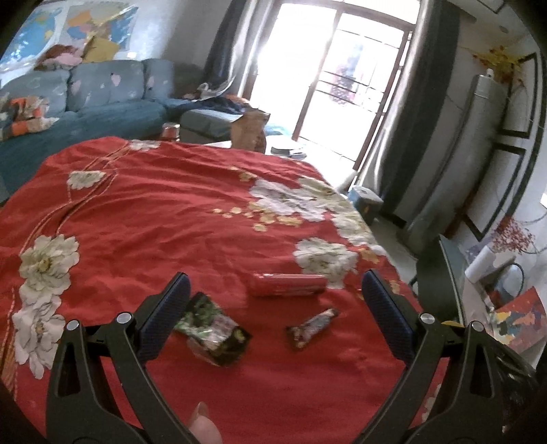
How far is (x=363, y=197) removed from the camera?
160.4 cm

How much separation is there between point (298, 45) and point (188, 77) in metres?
1.437

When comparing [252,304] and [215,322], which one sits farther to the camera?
[252,304]

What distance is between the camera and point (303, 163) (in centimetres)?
67.4

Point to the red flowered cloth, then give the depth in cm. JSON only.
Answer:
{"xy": [171, 222], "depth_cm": 28.0}

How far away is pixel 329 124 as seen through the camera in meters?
2.132

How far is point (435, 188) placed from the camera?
1.374 meters

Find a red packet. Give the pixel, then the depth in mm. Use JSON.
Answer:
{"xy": [287, 285], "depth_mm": 231}

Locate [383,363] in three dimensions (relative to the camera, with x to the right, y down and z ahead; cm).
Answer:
(13.4, 17.8, 18.4)

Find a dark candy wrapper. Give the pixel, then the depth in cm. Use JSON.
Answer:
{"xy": [313, 328], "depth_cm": 20.3}

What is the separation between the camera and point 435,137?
1.388 m

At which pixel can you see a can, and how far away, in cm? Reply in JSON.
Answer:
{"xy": [170, 132], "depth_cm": 62.6}

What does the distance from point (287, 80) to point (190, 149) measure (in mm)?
2161

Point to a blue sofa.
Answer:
(85, 99)

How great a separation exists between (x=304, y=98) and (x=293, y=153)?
4.286 ft

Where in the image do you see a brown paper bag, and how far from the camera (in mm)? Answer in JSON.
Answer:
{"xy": [250, 132], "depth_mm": 885}

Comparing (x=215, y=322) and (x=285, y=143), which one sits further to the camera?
(x=285, y=143)

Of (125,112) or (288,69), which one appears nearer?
(125,112)

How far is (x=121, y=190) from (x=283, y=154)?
41.60 inches

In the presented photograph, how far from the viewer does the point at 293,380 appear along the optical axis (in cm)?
15.8

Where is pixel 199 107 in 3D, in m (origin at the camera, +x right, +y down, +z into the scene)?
(-0.698, -1.048, 1.712)

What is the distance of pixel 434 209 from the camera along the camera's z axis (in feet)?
4.554

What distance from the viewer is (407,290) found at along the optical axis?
30.2 cm
